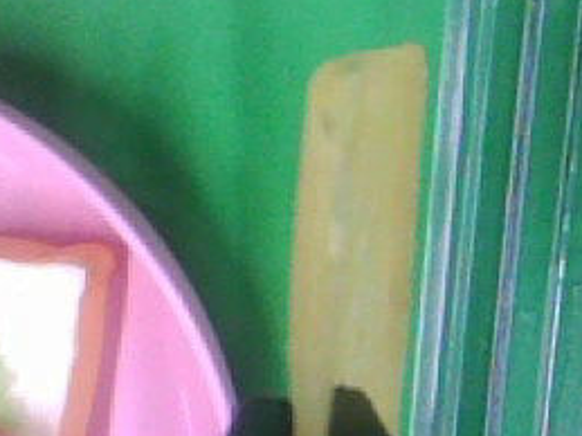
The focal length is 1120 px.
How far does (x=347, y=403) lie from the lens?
4.48 inches

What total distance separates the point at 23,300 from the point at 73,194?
0.091 ft

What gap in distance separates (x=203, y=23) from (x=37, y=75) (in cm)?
4.5

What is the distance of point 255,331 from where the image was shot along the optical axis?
11.14 inches

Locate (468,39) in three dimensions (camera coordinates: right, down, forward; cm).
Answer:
(4.1, -4.2, 26.1)

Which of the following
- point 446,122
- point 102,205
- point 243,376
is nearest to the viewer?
point 102,205

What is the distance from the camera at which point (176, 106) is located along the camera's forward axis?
277 millimetres

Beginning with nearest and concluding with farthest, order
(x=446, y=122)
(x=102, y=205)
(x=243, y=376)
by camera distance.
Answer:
(x=102, y=205) → (x=446, y=122) → (x=243, y=376)

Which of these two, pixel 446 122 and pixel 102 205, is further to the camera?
pixel 446 122

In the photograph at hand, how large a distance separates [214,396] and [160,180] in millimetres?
60

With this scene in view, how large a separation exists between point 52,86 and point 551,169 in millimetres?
124

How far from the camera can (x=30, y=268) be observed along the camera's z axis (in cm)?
26.0

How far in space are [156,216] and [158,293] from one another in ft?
0.065

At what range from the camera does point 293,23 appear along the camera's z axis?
26.8cm

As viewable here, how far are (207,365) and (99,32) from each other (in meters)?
0.089

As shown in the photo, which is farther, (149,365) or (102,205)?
(149,365)

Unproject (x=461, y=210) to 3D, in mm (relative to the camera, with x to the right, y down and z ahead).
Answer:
(41, -2, 267)

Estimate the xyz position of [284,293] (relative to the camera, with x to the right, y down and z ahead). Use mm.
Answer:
(-2, 19, 281)

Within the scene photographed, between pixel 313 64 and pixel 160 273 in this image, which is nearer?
pixel 160 273

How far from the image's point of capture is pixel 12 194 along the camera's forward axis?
0.277m

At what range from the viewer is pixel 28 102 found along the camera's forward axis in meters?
0.284

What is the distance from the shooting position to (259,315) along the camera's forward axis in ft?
0.925

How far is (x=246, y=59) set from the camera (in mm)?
272
